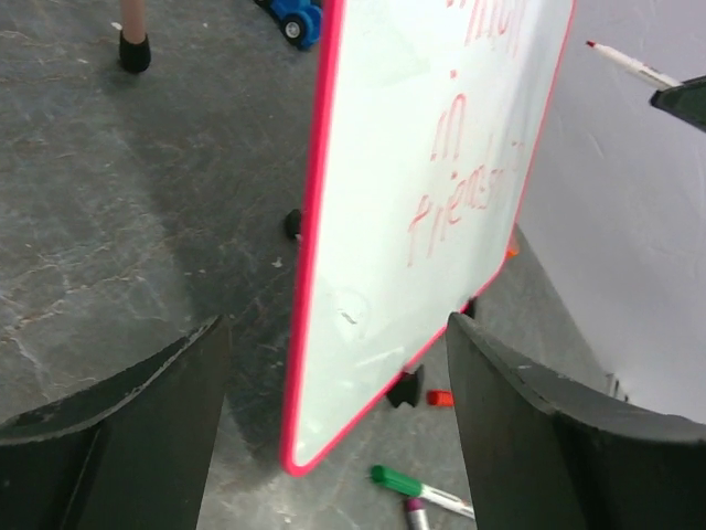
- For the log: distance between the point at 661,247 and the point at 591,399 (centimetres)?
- 82.6 centimeters.
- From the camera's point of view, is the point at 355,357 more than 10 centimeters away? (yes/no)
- Yes.
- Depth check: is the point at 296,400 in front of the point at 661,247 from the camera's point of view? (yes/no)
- Yes.
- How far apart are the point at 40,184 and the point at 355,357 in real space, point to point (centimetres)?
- 18.7 centimeters.
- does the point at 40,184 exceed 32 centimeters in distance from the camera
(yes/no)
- No.
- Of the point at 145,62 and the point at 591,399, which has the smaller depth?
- The point at 591,399.
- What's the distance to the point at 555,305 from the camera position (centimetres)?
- 77.7 centimeters.
